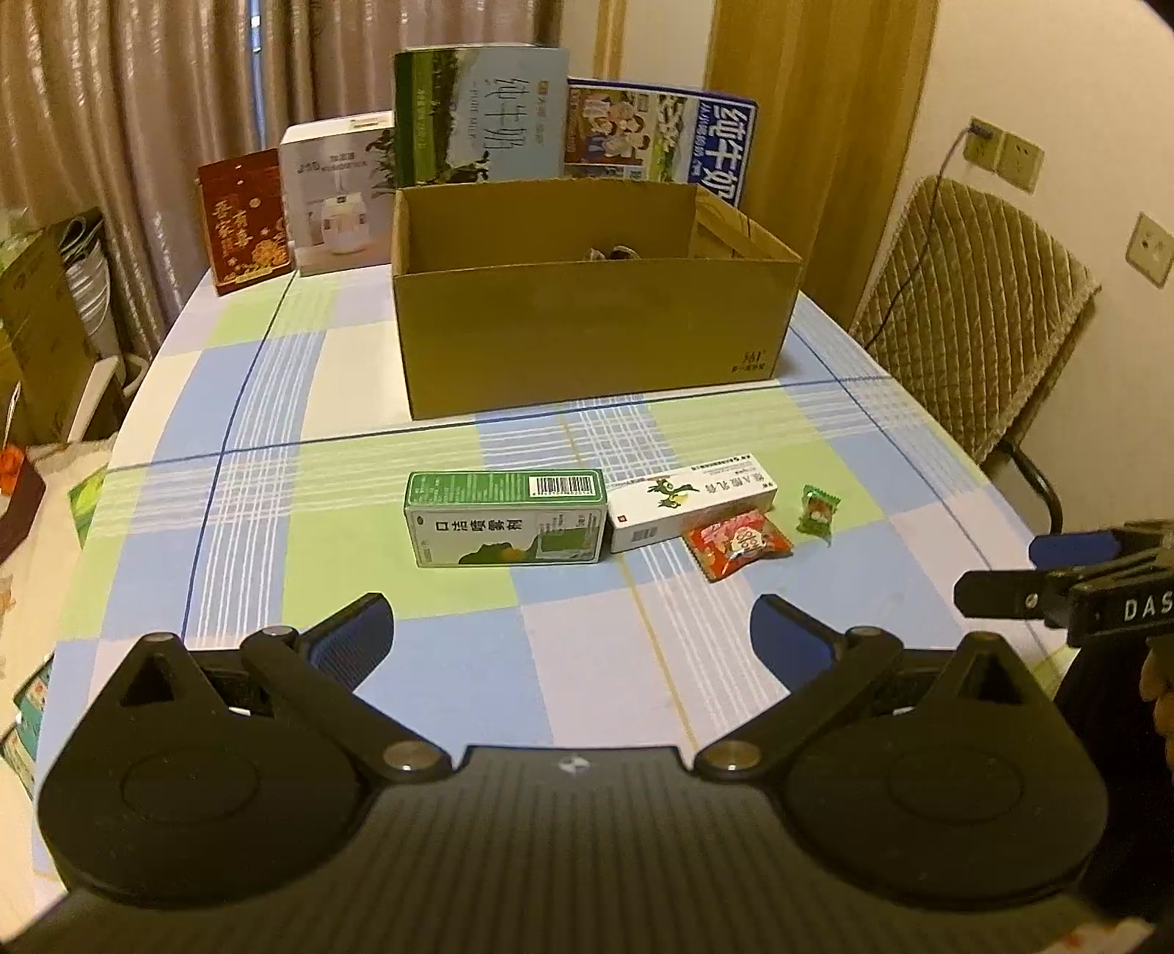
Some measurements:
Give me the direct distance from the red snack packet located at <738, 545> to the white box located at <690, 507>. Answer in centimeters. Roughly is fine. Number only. 4
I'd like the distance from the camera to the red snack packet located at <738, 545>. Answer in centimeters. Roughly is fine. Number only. 35
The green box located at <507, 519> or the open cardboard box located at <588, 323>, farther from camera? open cardboard box
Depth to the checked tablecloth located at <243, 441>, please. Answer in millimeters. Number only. 402
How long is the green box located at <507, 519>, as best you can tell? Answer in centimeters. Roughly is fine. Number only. 12
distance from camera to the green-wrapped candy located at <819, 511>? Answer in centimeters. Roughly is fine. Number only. 38
